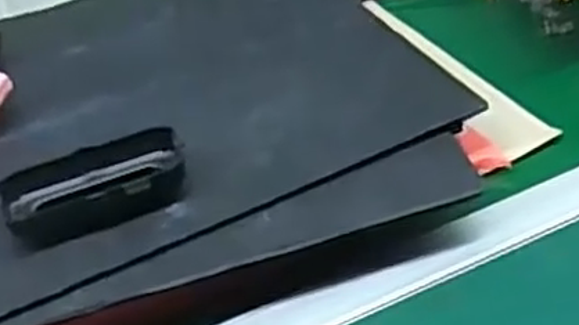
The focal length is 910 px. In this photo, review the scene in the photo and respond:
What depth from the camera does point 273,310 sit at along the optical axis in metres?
0.535

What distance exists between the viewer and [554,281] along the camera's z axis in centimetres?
51.9

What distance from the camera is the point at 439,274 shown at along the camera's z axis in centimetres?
53.2

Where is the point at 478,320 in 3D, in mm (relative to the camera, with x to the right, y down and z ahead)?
(108, 91, 515)

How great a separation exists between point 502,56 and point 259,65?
0.649 feet

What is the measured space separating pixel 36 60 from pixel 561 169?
40.2cm

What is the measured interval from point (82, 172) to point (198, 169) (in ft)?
0.230

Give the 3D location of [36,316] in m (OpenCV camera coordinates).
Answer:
(-0.136, 0.083, 0.510)

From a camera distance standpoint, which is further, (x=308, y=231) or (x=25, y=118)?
(x=25, y=118)

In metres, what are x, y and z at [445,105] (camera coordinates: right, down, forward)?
(0.103, -0.038, 0.597)

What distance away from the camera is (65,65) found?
714 millimetres

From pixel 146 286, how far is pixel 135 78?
228 mm

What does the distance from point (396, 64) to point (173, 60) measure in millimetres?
178

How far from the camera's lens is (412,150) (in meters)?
0.564

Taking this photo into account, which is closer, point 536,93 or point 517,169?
point 517,169

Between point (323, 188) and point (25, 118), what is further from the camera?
point (25, 118)

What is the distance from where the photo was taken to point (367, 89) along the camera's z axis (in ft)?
2.101

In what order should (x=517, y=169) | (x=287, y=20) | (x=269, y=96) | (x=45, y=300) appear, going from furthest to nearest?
(x=287, y=20) > (x=269, y=96) > (x=517, y=169) > (x=45, y=300)

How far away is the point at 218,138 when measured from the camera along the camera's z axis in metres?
0.622

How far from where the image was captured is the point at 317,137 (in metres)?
0.603

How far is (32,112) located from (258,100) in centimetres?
15.9

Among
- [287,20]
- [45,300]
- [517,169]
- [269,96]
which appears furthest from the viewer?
[287,20]

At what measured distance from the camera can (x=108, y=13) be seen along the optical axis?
771 millimetres
